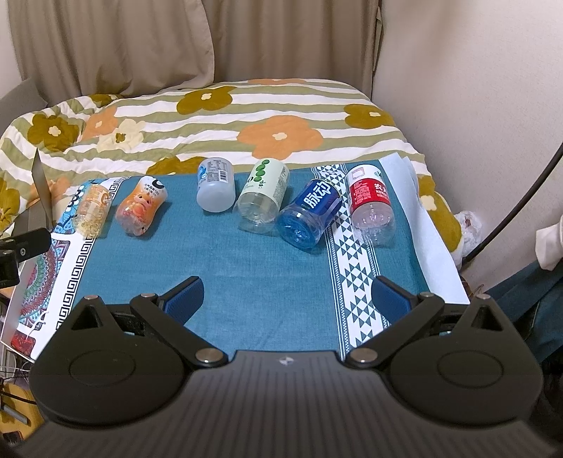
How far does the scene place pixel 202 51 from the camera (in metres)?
1.03

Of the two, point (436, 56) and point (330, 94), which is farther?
point (330, 94)

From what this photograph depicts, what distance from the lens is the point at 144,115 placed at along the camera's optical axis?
3.258 feet

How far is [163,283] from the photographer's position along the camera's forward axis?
1.064 feet

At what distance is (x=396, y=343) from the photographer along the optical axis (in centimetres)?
6.1

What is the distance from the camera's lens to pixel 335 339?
0.28 metres

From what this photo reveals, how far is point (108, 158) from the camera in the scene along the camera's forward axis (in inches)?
32.38

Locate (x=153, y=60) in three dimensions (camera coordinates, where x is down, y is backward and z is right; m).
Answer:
(-0.847, -1.075, -0.698)

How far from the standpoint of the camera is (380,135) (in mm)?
826

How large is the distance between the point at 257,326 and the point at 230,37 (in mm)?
1357

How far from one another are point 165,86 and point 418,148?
1.32 metres

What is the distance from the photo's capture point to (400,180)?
0.44 metres

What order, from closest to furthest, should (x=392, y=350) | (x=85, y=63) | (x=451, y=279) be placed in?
(x=392, y=350) < (x=451, y=279) < (x=85, y=63)

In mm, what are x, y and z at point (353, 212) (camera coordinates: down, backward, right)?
(-11, -360, 96)

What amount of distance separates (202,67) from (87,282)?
3.803ft

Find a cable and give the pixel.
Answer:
(524,200)

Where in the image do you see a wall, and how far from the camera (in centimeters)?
[475,88], 56.6 centimeters

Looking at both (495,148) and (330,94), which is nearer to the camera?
(495,148)

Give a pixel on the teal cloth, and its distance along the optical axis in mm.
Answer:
(246, 268), 346 mm

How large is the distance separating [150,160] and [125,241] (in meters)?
0.55
